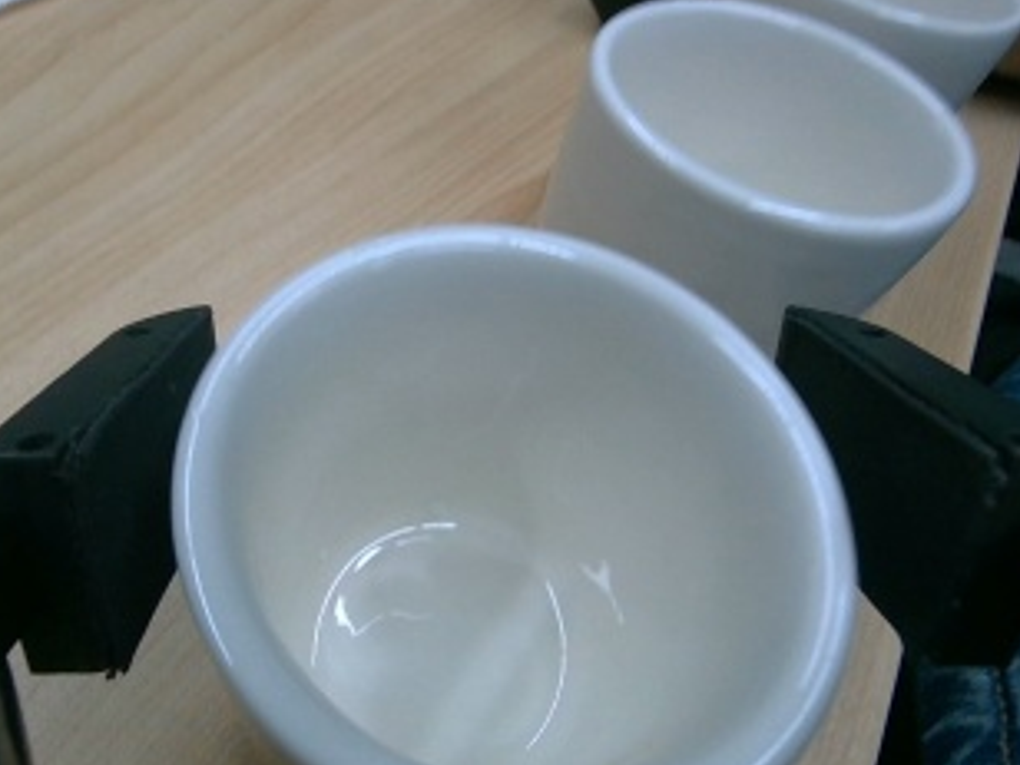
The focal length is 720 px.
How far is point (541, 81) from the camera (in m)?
0.239
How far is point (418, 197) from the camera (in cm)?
19.5
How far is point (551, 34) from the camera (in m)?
0.259
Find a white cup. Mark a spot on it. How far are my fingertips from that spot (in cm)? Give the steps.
Where the fingertips would meet: pixel (485, 343), depth ≈ 10.8 cm
White cup: pixel (766, 160), depth ≈ 14.0 cm
Ahead = object depth − fingertip depth = 14.0 − 10.8 = 3.2 cm
Right of the fingertips ≈ 5.6 cm
Down from the fingertips ≈ -3.7 cm
Straight-line distance = √(ahead² + right² + down²) = √(3.2² + 5.6² + (-3.7)²) = 7.4 cm
